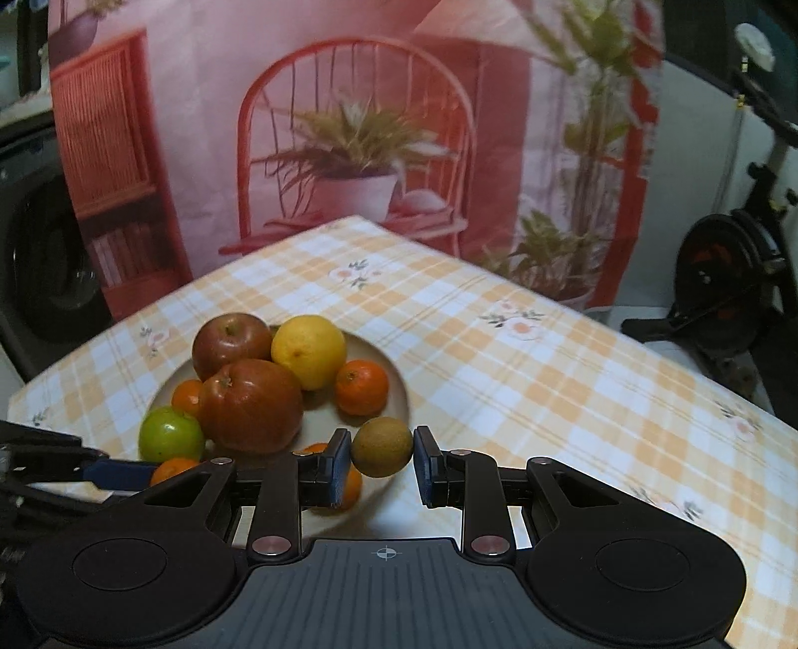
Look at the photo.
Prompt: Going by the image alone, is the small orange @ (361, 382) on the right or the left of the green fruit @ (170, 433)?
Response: Right.

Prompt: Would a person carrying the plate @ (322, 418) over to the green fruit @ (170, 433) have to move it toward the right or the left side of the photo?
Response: Left.

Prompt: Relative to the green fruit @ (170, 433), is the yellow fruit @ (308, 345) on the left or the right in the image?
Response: Right.

